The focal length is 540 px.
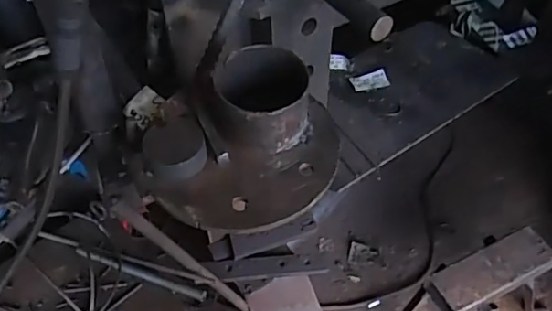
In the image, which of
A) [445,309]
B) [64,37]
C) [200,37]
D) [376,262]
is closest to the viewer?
[64,37]

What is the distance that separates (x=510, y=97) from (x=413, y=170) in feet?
1.216

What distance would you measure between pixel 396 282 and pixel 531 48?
2.461 feet

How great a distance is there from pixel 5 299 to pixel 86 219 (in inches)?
7.28

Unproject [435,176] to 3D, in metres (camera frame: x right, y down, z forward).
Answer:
(0.511, 0.069, 1.742)

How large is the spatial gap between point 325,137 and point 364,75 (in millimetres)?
811

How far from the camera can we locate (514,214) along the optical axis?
1.719 m

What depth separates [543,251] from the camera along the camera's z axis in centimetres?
120.9

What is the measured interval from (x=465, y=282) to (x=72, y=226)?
0.806 metres

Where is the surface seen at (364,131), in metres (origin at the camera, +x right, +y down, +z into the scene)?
(0.212, -0.058, 1.303)

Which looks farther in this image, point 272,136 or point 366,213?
point 366,213

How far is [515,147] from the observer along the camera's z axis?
1681 millimetres

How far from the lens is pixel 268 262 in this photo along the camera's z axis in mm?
1247

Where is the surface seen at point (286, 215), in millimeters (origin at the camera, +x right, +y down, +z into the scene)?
(12, 68, 616)

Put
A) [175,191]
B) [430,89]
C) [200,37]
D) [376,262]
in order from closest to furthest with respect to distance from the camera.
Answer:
[175,191], [200,37], [430,89], [376,262]

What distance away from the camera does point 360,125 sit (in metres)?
1.317

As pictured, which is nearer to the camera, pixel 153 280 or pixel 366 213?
pixel 153 280

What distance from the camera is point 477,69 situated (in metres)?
1.450

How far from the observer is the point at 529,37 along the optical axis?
1.475 metres

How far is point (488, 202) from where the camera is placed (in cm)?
178.5

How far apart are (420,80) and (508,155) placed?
1.648 ft

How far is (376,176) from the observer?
5.829 ft

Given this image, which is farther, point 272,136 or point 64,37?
point 272,136
